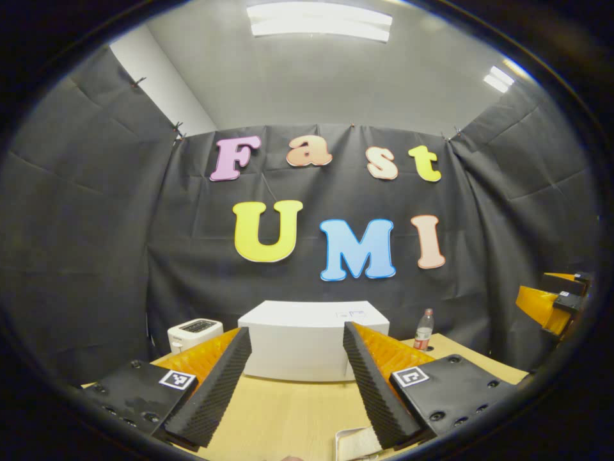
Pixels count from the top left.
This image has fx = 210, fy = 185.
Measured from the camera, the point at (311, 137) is 117.5 centimetres away.
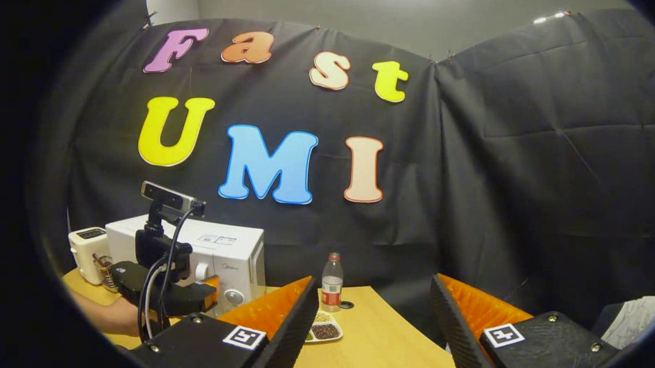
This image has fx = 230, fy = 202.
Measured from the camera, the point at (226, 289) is 42.0 centimetres away.
